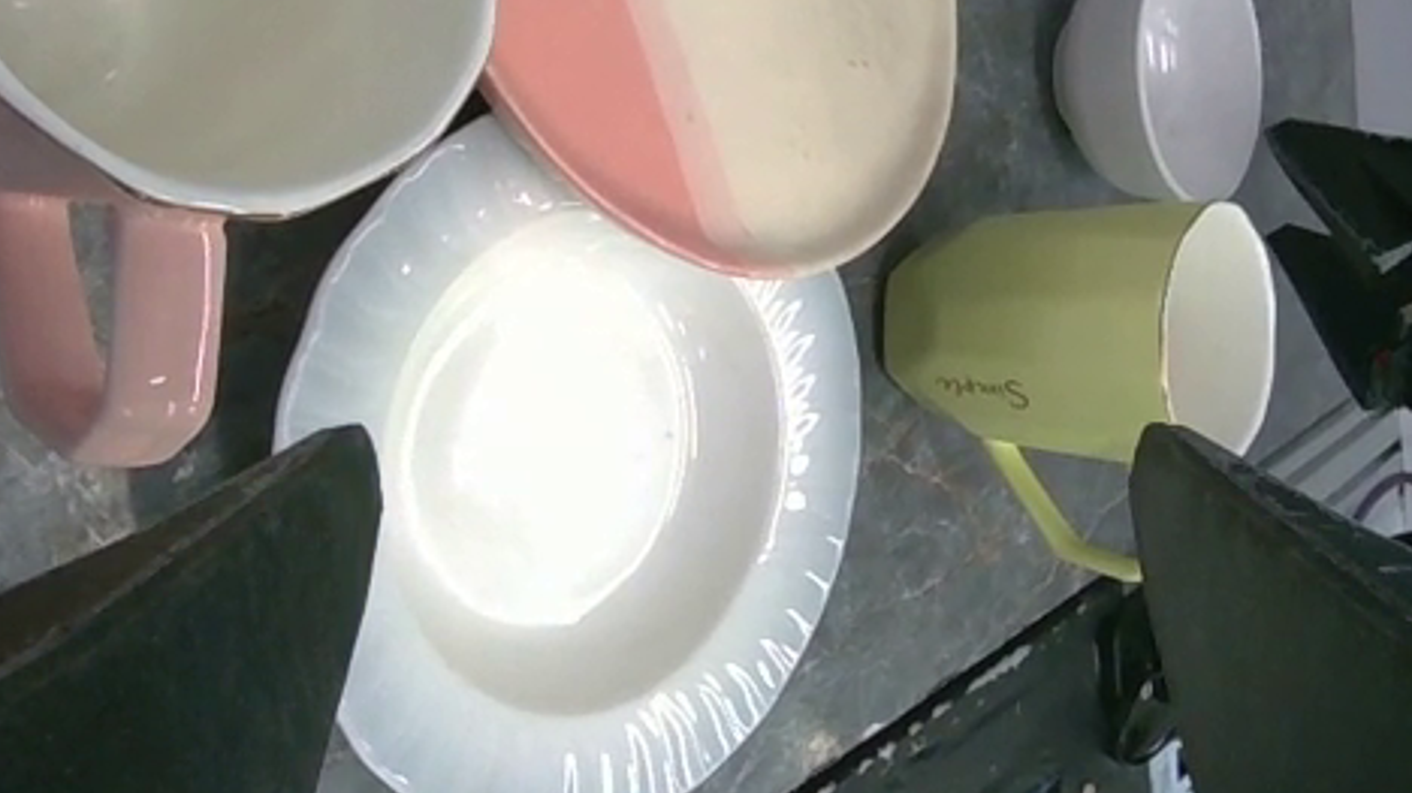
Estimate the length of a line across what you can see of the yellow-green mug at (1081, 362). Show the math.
Physical span: about 11.1 cm
Edge pixels: (989, 449), (1245, 211)
Apparent span = sqrt((1245 - 989)^2 + (449 - 211)^2) = 350 px
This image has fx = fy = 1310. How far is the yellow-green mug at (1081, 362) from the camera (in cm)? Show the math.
Depth = focal length * physical span / apparent span = 1310 * 11.1 / 350 = 41.5 cm
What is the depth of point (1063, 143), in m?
0.541
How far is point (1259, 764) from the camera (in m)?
0.110
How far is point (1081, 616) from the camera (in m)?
0.554
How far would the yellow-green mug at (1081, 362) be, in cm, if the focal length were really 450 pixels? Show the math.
Depth = focal length * physical span / apparent span = 450 * 11.1 / 350 = 14.3 cm
